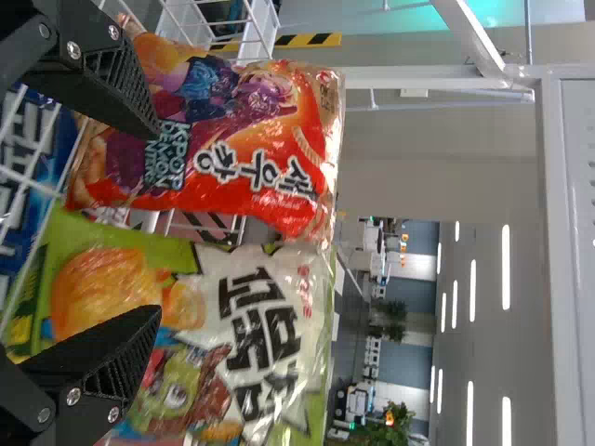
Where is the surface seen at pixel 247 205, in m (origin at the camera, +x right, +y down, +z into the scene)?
(-0.041, -0.011, 0.277)

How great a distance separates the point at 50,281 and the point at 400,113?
1.465m

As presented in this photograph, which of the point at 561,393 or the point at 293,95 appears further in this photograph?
the point at 293,95

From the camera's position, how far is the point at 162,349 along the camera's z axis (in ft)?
0.763

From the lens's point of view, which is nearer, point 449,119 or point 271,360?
point 271,360

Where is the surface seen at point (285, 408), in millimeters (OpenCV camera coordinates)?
(-11, 131, 253)

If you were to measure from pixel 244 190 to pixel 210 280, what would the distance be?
72mm

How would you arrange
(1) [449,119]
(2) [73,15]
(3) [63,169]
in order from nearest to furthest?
(2) [73,15], (3) [63,169], (1) [449,119]

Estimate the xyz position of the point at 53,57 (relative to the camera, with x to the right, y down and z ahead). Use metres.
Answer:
(-0.070, -0.046, 0.102)

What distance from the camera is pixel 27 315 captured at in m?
0.221

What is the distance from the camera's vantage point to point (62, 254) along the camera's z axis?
0.239 meters

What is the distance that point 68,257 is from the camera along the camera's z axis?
0.239 meters

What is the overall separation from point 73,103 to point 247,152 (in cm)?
15.1

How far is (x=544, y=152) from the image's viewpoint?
0.285 meters

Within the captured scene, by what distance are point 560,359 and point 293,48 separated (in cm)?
200.6

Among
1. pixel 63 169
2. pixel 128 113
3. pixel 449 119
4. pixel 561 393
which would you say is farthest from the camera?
pixel 449 119

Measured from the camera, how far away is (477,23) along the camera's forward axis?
278 mm

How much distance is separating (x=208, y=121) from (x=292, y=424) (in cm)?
22.7

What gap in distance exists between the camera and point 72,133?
0.295 metres

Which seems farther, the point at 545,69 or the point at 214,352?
the point at 545,69

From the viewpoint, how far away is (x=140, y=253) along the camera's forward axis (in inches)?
10.60

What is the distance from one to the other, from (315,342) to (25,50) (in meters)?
0.238

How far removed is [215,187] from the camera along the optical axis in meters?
0.275
